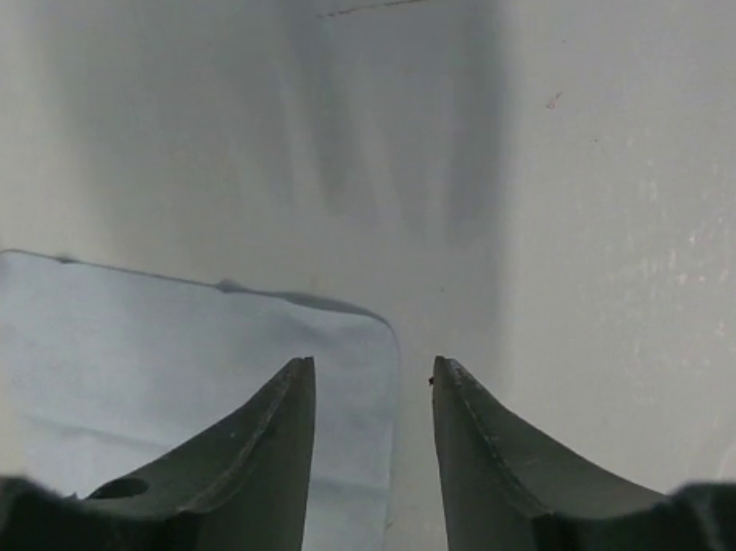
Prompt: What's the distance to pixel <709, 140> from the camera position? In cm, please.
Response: ~14.5cm

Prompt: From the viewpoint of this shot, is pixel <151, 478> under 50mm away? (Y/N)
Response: N

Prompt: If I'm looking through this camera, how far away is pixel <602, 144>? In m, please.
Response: ~0.151m

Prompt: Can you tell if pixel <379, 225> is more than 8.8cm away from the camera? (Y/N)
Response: Y

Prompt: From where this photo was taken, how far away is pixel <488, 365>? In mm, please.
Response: ~178mm

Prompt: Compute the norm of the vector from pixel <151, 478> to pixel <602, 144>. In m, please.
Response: ~0.125m

